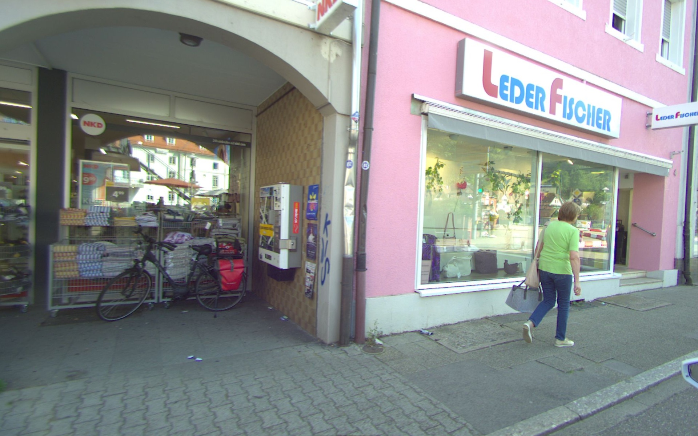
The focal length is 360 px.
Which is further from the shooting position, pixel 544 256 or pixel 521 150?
pixel 521 150

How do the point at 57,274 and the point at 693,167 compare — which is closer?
the point at 57,274

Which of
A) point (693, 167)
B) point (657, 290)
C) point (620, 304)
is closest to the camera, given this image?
point (620, 304)

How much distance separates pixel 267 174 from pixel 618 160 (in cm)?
660

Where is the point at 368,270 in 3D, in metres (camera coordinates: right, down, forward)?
(0.20, 0.56, 4.20)

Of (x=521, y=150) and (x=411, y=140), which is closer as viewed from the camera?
(x=411, y=140)

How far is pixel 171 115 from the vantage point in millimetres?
5806

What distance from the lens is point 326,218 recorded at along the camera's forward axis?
3.93 meters

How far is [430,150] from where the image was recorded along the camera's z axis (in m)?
6.07

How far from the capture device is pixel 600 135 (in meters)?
6.65

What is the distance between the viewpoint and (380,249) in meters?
4.28

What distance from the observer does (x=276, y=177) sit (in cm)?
520

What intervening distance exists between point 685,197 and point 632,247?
193 cm

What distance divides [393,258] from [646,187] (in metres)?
7.16

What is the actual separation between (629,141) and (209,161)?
978cm

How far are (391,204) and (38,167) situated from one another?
491 cm

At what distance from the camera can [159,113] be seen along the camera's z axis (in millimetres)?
5729

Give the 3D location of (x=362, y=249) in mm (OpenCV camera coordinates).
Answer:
(125, 319, 4161)

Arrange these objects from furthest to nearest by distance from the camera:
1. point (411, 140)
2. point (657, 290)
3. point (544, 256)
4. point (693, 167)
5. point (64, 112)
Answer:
point (693, 167)
point (657, 290)
point (64, 112)
point (411, 140)
point (544, 256)

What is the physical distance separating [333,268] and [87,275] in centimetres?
342

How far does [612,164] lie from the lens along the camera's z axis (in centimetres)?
691

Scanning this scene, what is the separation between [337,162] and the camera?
3.94 meters

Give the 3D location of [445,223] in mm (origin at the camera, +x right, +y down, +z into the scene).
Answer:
(1583, 57, 6072)
